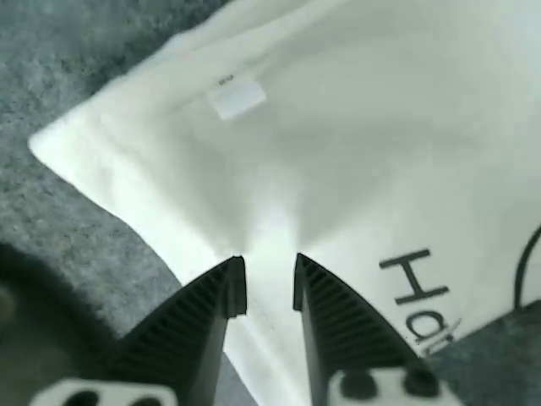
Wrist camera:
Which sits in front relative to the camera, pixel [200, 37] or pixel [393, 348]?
Pixel [393, 348].
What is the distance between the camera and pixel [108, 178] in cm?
Around 14.2 centimetres.
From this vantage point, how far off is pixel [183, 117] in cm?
Around 13.7 centimetres.
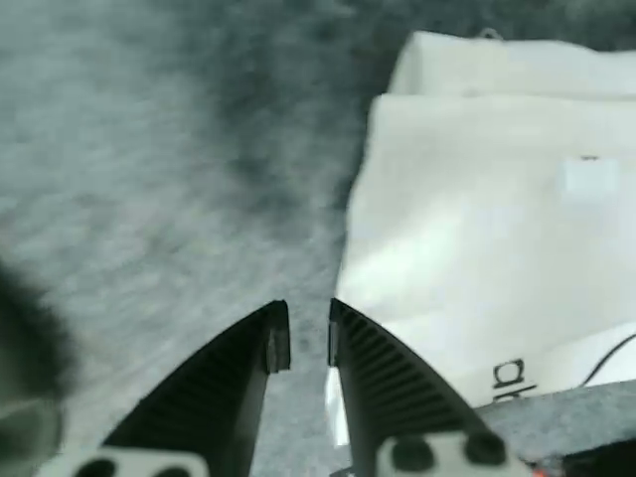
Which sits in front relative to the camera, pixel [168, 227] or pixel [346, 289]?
Pixel [168, 227].
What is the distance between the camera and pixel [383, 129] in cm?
Around 11.9 centimetres.
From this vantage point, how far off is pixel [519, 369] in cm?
Around 18.7 centimetres.
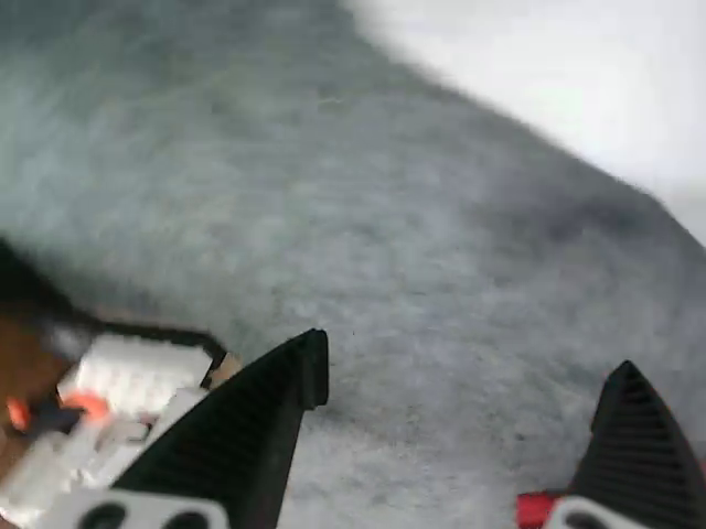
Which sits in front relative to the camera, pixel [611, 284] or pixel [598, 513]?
Pixel [598, 513].
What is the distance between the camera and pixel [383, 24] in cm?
Around 13.2 centimetres.
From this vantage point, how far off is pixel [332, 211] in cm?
Around 17.2 centimetres.
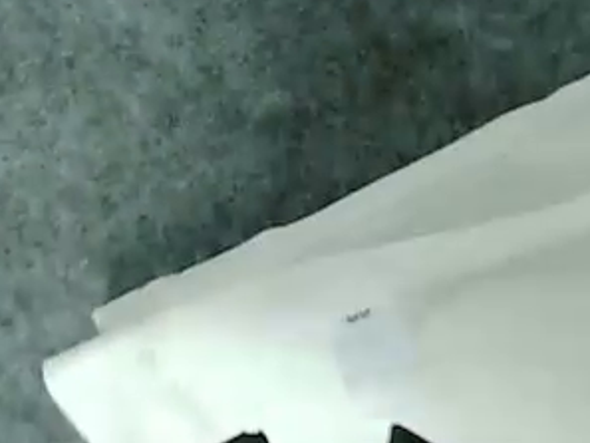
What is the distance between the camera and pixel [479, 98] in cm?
Around 16.9 centimetres.
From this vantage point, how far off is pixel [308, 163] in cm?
Around 17.3 centimetres.
